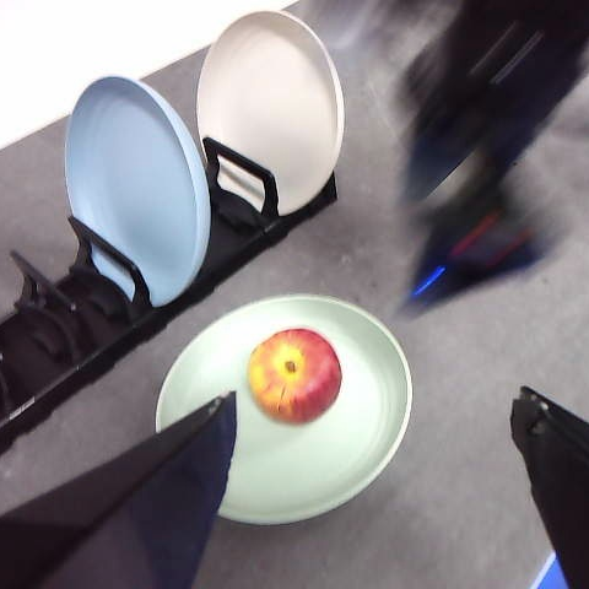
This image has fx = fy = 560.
Query: Relative to the apple, which way, left or right in the camera view, is the gripper's sideways misalignment?
Result: right
Query: Gripper's leading side when heading for the apple, camera view: right or left?
Result: left
